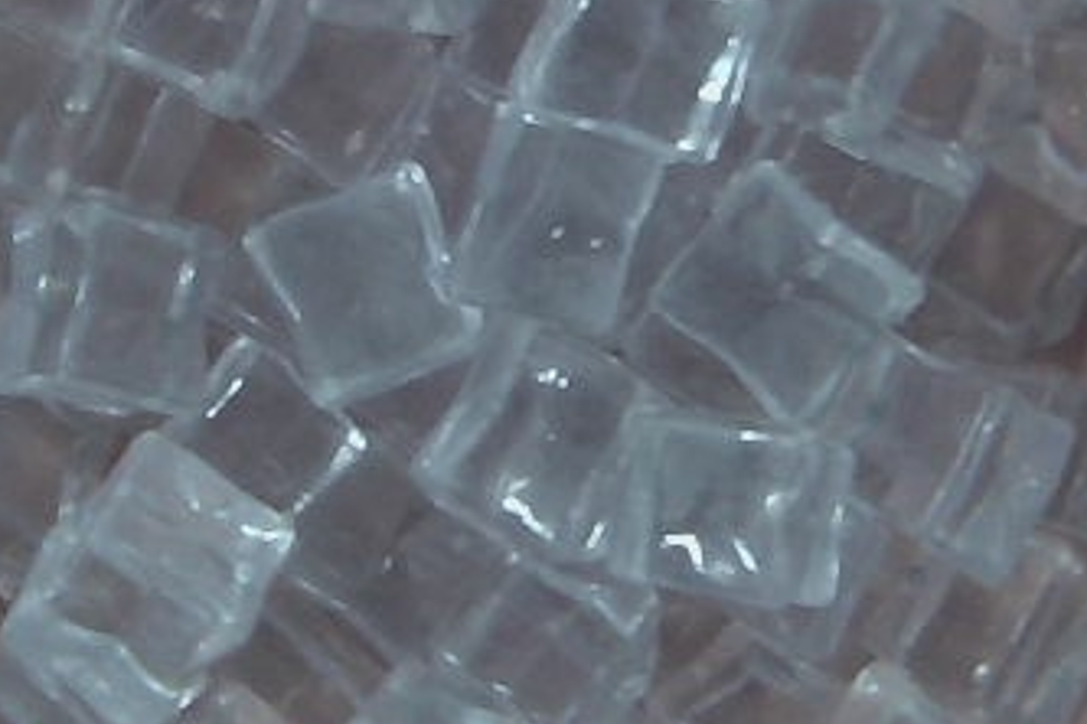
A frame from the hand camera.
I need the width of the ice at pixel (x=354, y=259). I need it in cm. 2.0cm
